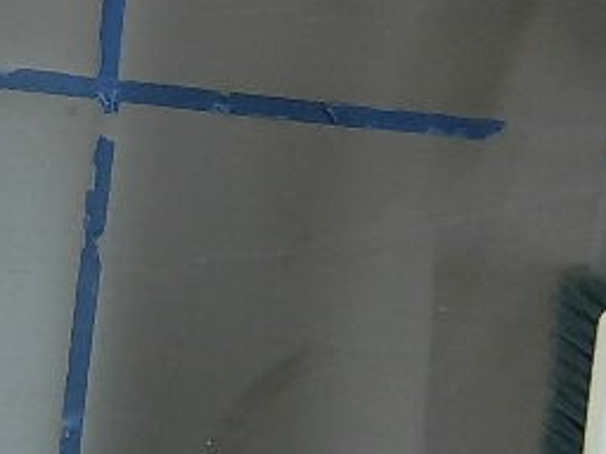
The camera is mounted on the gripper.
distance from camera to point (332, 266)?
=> 52.0cm.
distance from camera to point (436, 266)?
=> 53.0cm.
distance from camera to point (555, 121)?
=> 53.3cm.
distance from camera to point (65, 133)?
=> 48.9cm.
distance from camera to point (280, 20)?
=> 50.2cm.
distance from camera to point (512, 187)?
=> 53.3cm.
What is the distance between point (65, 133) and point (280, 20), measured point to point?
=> 11.1cm.
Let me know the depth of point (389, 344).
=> 53.0cm.
